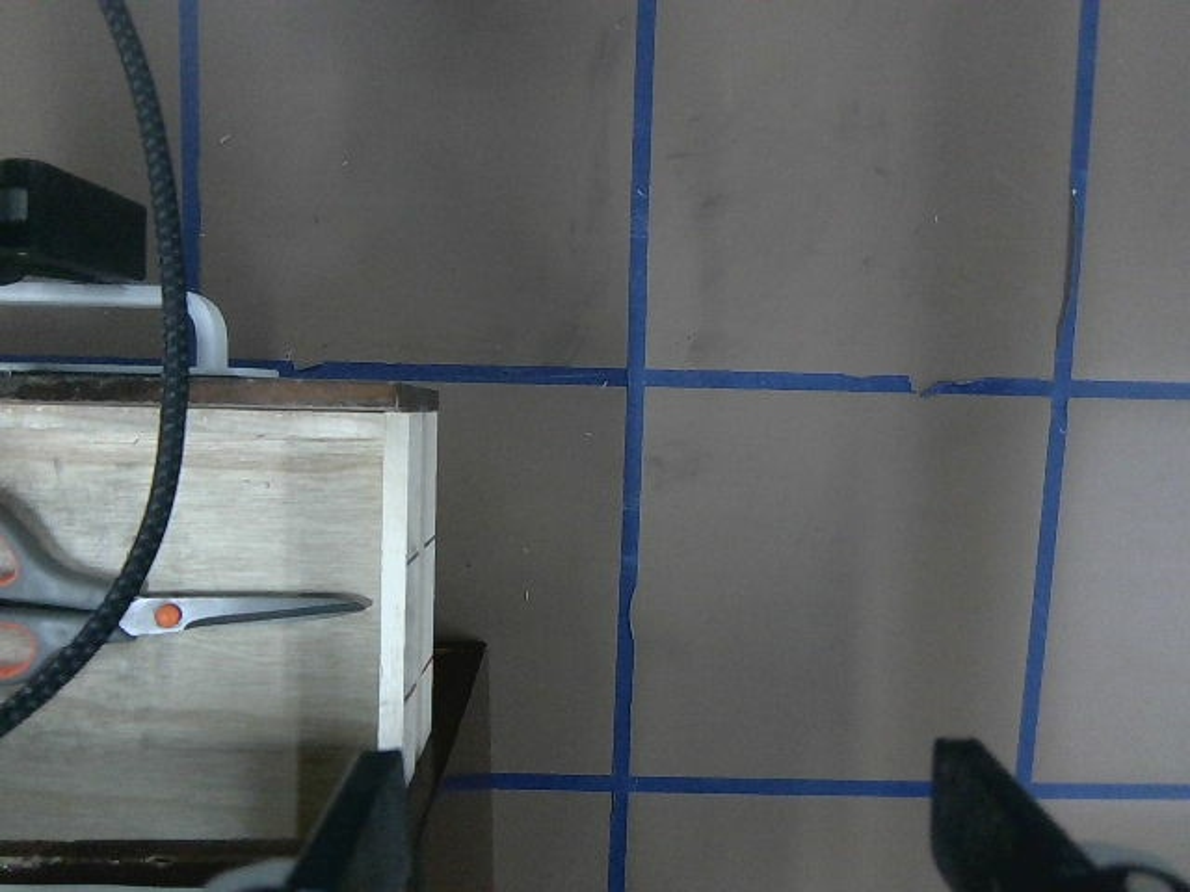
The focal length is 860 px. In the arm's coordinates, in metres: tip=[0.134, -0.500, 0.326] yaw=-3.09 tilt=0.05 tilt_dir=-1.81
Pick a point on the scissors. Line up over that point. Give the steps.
Scissors: pixel (47, 599)
Where the gripper would land: (618, 517)
Error right in the image ≈ -0.240 m
Error up in the image ≈ -0.012 m
Image right, in the arm's axes = (cos(yaw), sin(yaw)) = (cos(-3.09), sin(-3.09)) = (-0.999, -0.052)
Image up, in the arm's axes = (-sin(yaw), cos(yaw)) = (0.052, -0.999)
Move = error right × image right + error up × image up = -0.240 × (-0.999, -0.052) + (-0.012) × (0.052, -0.999) = (0.239, 0.024) m
Target = tip + move = (0.134, -0.500) + (0.239, 0.024) = (0.373, -0.476) m
Length of the move = √(0.239² + 0.024²) = 0.240 m
Lined up before moving (within 0.02 m)? 0.240 ≥ 0.02, so no
